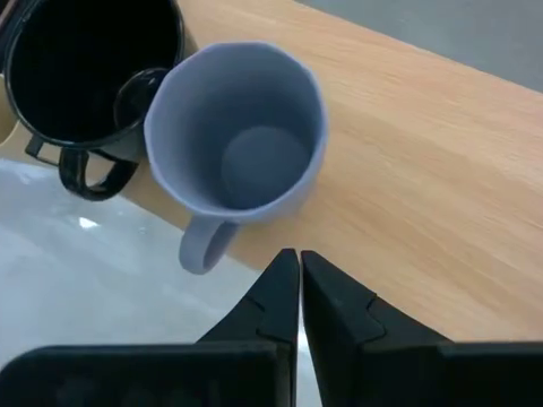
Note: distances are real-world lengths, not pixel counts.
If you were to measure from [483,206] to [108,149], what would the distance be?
0.233 metres

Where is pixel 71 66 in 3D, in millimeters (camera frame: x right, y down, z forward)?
(-132, -91, 241)

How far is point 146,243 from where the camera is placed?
43.3 centimetres

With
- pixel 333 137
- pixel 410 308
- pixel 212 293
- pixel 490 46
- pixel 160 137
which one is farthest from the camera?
pixel 490 46

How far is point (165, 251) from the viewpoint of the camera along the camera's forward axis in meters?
0.427

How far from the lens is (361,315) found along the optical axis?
68mm

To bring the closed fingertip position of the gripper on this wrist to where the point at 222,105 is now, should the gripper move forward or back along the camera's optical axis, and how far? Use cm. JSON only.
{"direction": "forward", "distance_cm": 11.0}

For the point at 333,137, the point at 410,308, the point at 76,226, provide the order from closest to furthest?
1. the point at 410,308
2. the point at 333,137
3. the point at 76,226

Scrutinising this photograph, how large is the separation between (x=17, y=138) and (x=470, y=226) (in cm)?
37.6

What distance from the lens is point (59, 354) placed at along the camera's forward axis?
0.034 metres

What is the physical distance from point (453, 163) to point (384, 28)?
4.239 ft

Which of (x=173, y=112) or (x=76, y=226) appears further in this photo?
(x=76, y=226)

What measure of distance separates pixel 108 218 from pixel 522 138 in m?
0.422

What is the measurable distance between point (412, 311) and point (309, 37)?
0.686 ft

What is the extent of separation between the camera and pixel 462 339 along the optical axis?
9.08 inches

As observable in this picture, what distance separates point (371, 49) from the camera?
10.58 inches

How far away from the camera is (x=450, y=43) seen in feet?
4.260

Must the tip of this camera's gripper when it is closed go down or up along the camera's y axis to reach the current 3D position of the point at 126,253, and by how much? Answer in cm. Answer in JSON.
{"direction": "down", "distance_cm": 4.1}

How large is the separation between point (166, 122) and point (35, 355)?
0.525 feet

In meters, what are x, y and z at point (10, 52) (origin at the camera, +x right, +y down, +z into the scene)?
(-0.150, -0.087, 0.209)

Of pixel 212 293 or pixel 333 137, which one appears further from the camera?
pixel 212 293

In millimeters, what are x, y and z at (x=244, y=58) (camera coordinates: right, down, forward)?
(-13, -73, 185)

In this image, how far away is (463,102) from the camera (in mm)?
252

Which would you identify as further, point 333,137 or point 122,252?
point 122,252

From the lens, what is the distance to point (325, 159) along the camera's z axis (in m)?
0.261

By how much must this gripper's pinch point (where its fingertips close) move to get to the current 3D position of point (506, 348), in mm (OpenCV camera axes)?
(14, -4, -72)

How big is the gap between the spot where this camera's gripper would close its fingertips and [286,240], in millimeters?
149
